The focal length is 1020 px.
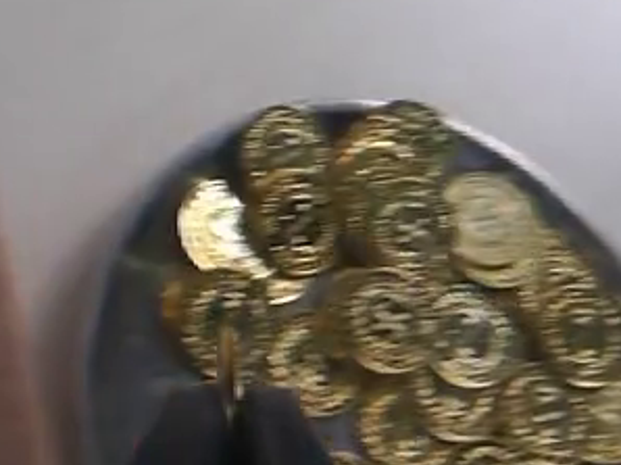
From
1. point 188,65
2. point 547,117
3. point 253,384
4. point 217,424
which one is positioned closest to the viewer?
point 217,424

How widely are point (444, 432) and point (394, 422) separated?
1.7 cm

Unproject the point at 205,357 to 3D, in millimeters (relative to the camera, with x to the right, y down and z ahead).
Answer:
(-32, 37, 308)

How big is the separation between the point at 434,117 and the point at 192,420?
0.844 feet

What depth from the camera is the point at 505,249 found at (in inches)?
13.87

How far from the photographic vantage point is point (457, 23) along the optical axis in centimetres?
39.0

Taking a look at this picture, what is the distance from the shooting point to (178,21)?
1.132 ft

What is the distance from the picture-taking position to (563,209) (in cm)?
36.3

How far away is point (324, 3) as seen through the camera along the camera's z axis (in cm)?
37.0

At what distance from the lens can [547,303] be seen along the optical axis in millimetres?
353

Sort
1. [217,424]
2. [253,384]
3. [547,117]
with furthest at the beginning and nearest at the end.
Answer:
[547,117] → [253,384] → [217,424]

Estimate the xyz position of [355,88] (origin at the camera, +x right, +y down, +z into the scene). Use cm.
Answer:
(1.6, -5.1, 36.4)

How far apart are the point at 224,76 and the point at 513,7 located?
12.6 centimetres

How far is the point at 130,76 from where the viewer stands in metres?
0.332

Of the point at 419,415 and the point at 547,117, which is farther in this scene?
the point at 547,117

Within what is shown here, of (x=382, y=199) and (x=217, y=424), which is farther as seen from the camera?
(x=382, y=199)

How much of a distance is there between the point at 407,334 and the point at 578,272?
68 millimetres

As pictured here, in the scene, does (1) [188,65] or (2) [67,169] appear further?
(1) [188,65]

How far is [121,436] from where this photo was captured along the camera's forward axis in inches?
11.60

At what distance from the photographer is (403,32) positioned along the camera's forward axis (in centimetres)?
37.9

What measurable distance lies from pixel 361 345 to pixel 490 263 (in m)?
0.055

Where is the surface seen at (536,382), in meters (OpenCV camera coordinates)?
(0.073, 0.049, 0.346)

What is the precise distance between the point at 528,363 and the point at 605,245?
0.169 feet
